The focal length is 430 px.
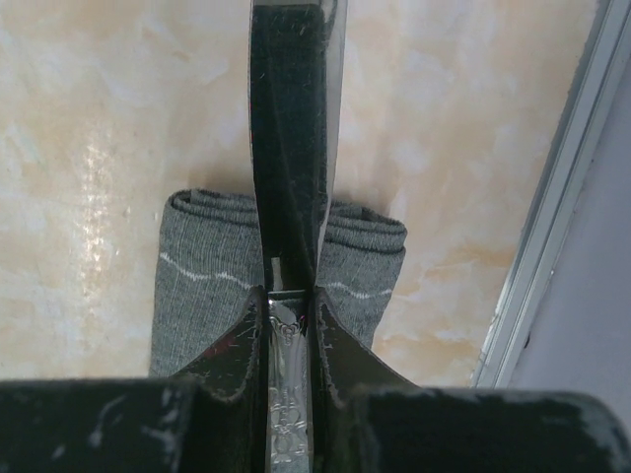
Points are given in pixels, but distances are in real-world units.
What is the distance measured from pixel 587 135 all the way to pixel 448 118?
0.074 meters

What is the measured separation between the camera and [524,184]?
203 mm

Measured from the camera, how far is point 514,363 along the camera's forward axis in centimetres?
23.6

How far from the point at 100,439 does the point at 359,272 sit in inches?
5.72

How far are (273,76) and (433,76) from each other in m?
0.113

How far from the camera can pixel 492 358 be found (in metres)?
0.231

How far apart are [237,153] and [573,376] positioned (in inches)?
8.38

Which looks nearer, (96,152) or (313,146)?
(313,146)

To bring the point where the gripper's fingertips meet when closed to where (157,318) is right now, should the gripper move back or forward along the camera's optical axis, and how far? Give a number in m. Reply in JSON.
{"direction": "forward", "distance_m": 0.021}

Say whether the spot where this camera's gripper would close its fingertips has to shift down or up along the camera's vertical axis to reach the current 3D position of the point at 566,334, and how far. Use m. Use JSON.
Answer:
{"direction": "down", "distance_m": 0.032}

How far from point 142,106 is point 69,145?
0.032 meters

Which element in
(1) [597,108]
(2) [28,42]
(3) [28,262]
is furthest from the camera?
(1) [597,108]

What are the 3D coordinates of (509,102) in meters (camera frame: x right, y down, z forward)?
(0.085, -0.059, 0.190)

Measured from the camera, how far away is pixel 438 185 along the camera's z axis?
0.195m

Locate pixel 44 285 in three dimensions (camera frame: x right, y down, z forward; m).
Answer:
(-0.113, 0.020, 0.173)

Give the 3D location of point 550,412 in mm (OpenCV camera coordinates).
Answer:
(18, 13, 33)

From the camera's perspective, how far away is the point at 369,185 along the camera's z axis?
188mm

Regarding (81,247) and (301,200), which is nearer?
(301,200)

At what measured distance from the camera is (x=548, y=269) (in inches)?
8.75

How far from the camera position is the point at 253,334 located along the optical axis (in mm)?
99

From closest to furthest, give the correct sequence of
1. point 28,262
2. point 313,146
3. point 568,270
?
point 313,146, point 28,262, point 568,270

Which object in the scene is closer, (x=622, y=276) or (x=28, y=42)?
(x=28, y=42)

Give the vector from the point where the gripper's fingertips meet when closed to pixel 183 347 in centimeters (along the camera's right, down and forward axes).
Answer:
(-4.5, 2.3, 2.0)

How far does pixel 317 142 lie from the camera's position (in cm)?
9.9

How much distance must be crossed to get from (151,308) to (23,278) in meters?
0.052

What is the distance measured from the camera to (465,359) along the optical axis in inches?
8.90

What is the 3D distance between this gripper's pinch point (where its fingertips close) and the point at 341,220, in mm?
36
